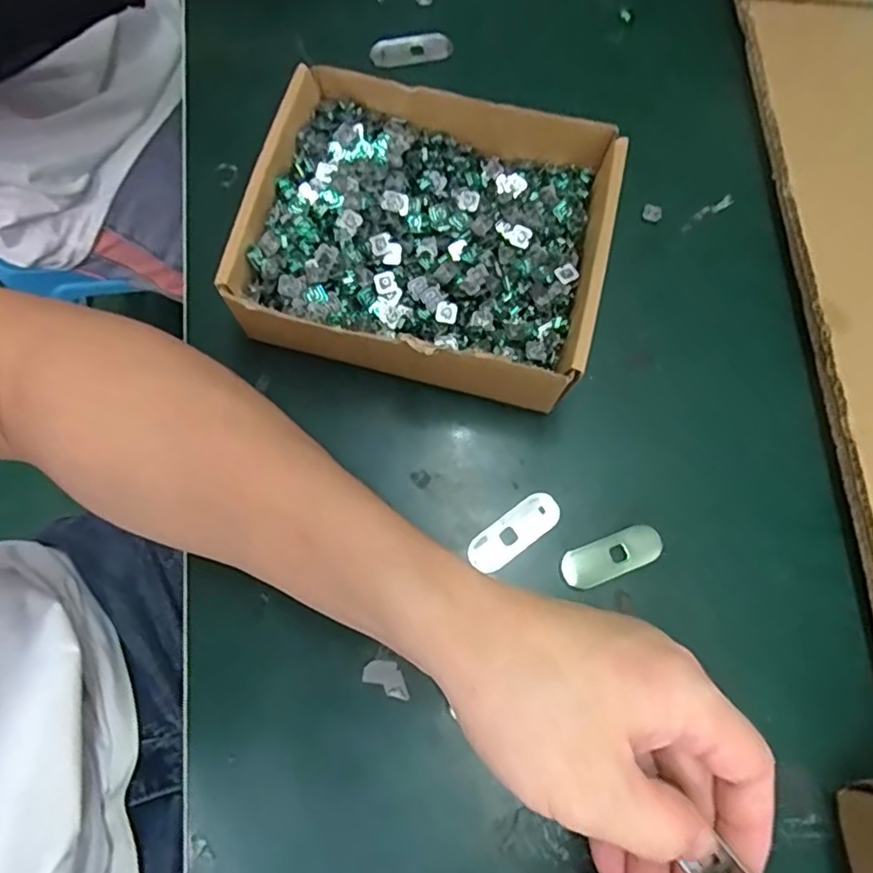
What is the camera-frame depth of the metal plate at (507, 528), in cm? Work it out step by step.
Edge pixels: (472, 565), (555, 501)
Actual size parallel to the image plane ≈ 5.0 cm
Apparent size = √((555 − 472)² + (565 − 501)²) = 105 px
Focal length ≈ 600 px
Distance = focal length × actual size ÷ apparent size = 600 × 5.0 ÷ 105 = 28.6 cm
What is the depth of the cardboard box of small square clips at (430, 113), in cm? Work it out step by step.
Edge pixels: (245, 192), (606, 275)
Actual size parallel to the image plane ≈ 18.7 cm
Apparent size = √((606 − 245)² + (275 − 192)²) = 370 px
Distance = focal length × actual size ÷ apparent size = 600 × 18.7 ÷ 370 = 30.3 cm
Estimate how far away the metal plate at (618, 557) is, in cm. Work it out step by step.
Edge pixels: (562, 576), (660, 537)
Actual size parallel to the image plane ≈ 5.0 cm
Apparent size = √((660 − 562)² + (576 − 537)²) = 105 px
Distance = focal length × actual size ÷ apparent size = 600 × 5.0 ÷ 105 = 28.6 cm
